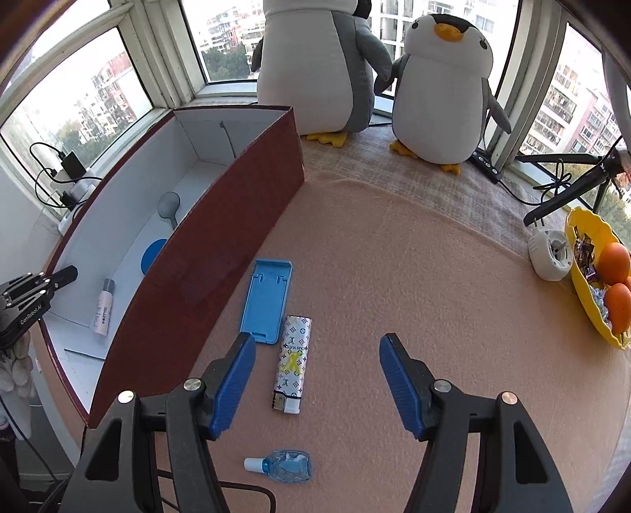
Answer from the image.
Input: What distance is the spot at pixel x=366, y=279 from the camera at?
A. 43.8 centimetres
B. 85.8 centimetres
C. 11.4 centimetres
D. 22.3 centimetres
Output: D.
Input: how far away is the peach cloth located at x=414, y=276 from the camera in this shot
A. 22.1 centimetres
B. 40.2 centimetres
C. 12.2 centimetres
D. 73.1 centimetres
Output: A.
Input: Find the depth of the patterned lighter located at x=292, y=364.
A. 39.7 centimetres
B. 84.7 centimetres
C. 18.6 centimetres
D. 180.6 centimetres
Output: C.
Input: Guess how far the box located at x=221, y=245 is from the lens.
A. 8.3 centimetres
B. 18.2 centimetres
Output: B.
Input: What is the distance between the camera and the blue phone stand located at x=267, y=301?
A. 21.7 centimetres
B. 32.0 centimetres
Output: A.
